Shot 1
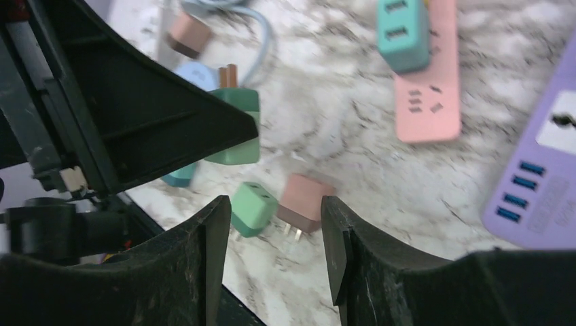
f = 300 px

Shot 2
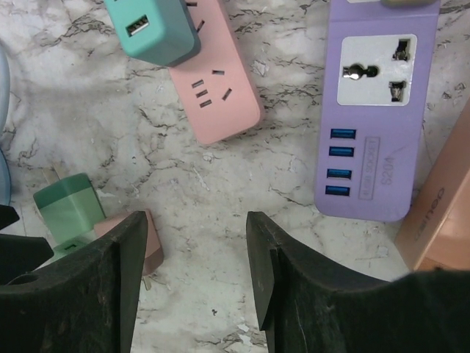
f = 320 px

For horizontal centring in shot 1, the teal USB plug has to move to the left.
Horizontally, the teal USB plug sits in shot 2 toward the left.
